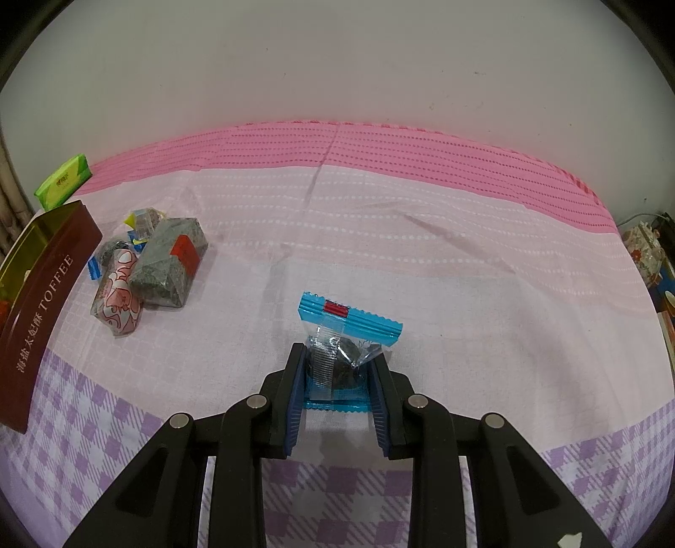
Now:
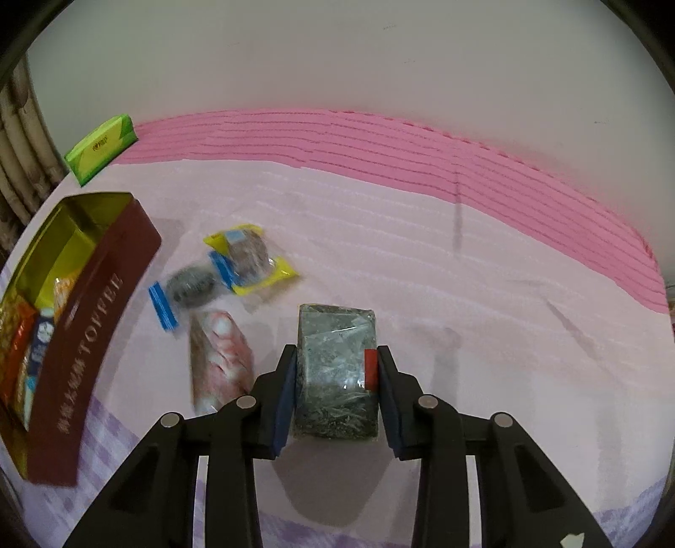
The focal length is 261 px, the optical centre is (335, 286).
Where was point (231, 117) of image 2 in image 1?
[161, 146]
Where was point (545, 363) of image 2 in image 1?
[405, 264]
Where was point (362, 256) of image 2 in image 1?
[226, 213]
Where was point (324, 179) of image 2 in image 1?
[214, 174]
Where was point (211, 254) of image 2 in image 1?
[128, 231]
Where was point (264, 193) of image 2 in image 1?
[171, 191]
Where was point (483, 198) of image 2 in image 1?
[350, 158]
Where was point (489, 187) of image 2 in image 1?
[360, 150]
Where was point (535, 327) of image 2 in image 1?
[389, 236]
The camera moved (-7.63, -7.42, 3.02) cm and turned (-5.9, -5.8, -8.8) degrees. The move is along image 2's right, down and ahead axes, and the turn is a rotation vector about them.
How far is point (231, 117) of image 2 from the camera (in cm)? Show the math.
In image 1: (161, 146)
Lens distortion: too large to triangulate
Depth by eye ~ 29.4 cm
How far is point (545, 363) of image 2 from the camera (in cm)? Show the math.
In image 1: (405, 264)
Lens distortion: too large to triangulate
Depth by eye ~ 12.7 cm
